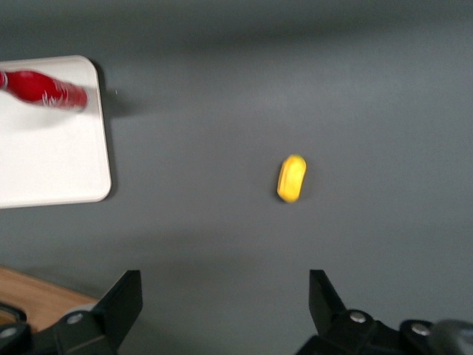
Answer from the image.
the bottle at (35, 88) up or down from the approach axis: Up
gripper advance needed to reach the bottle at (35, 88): 27.2 centimetres
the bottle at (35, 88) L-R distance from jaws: Left: 28.8 centimetres
